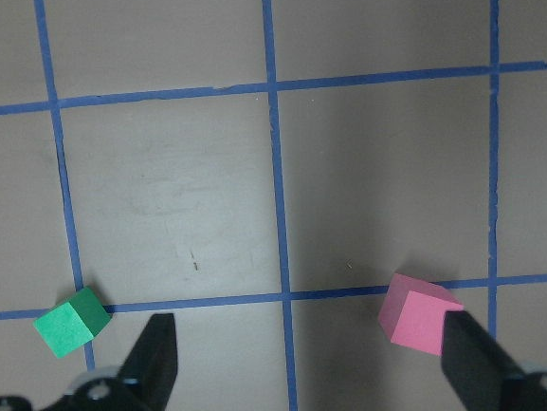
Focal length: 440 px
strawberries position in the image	No strawberries visible
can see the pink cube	Yep
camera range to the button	No button in this image
